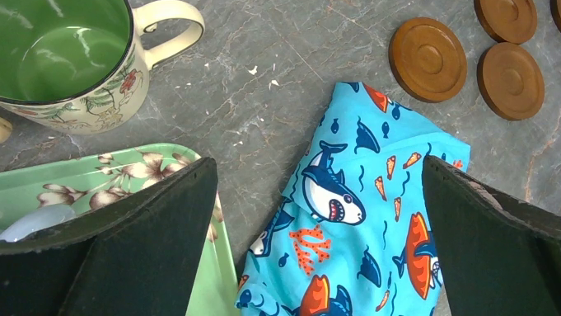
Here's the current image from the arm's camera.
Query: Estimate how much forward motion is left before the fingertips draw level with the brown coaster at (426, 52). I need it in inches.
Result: approx. 10.4in
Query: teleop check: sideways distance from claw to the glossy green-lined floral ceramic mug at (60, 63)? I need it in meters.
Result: left by 0.219m
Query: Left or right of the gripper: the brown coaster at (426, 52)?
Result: right
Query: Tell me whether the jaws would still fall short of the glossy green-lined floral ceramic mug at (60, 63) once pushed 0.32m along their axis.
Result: nope
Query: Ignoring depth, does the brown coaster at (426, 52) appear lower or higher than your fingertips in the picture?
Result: higher
